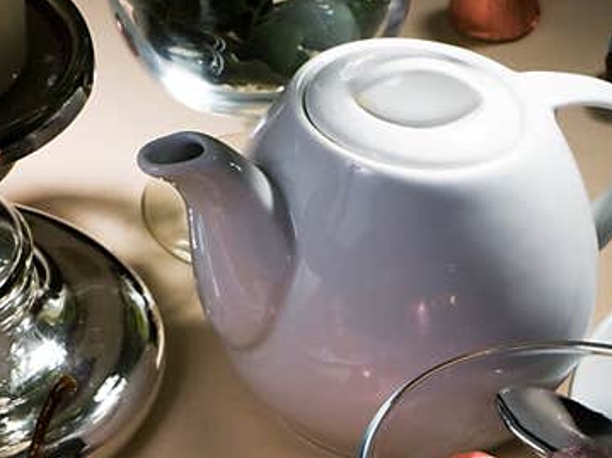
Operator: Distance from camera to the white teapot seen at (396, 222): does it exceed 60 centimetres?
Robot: Yep
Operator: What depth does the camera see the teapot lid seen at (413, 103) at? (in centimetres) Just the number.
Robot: 83.9
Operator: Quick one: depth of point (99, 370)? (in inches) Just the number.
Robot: 35.6
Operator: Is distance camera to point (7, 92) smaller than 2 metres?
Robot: Yep
